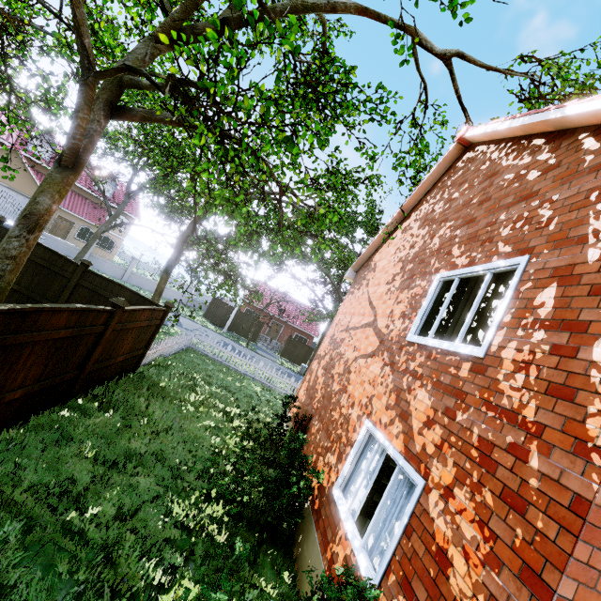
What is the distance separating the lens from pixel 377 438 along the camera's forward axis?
4828mm

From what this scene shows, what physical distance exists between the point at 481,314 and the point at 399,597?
3446 millimetres

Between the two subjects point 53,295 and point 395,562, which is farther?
point 53,295

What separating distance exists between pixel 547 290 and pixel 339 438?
4559 millimetres

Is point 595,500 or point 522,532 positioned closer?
point 595,500

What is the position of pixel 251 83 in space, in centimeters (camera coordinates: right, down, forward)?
(-75, -332, 459)

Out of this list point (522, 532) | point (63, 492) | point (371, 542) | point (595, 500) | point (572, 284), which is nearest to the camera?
point (595, 500)

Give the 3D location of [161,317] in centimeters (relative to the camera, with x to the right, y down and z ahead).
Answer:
(-440, 55, 955)

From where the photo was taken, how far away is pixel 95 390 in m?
7.33

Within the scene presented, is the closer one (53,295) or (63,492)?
(63,492)

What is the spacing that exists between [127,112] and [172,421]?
726 centimetres

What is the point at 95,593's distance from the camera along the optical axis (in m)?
3.45

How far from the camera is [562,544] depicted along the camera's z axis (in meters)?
2.08

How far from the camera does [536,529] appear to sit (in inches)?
89.1

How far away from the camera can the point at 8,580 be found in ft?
10.4

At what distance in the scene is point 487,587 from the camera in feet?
7.79

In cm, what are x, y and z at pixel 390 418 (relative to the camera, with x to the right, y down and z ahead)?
(144, 189, 482)

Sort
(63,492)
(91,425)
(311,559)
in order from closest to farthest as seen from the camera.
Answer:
(63,492)
(311,559)
(91,425)

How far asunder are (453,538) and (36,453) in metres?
5.77

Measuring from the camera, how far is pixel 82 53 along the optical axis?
5277 mm

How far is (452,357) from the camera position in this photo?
4.14 meters

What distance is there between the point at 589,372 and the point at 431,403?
1.90 m

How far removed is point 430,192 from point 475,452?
7373 mm
